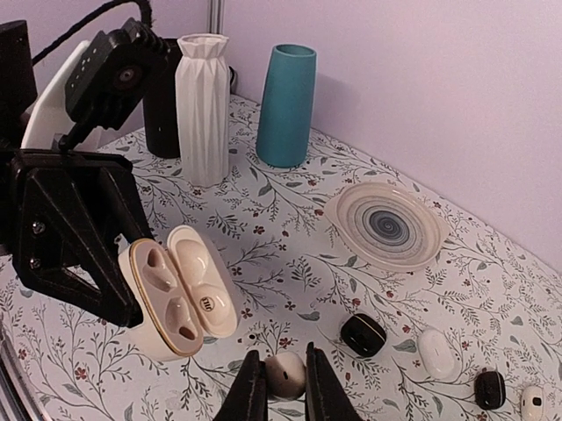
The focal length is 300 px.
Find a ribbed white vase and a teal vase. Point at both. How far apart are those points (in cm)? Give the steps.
Ribbed white vase: pixel (202, 74), depth ≈ 36.0 cm
Teal vase: pixel (284, 131), depth ≈ 49.6 cm
Gap across the image ≈ 11.8 cm
Depth gap = 49.6 - 36.0 = 13.6 cm
Straight-line distance = √(gap across the image² + depth gap²) = √(11.8² + 13.6²) = 18.0 cm
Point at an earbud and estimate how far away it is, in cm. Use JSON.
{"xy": [285, 370], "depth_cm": 8.4}
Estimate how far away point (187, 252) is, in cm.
12.8
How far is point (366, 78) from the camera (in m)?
0.542
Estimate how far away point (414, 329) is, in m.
0.347
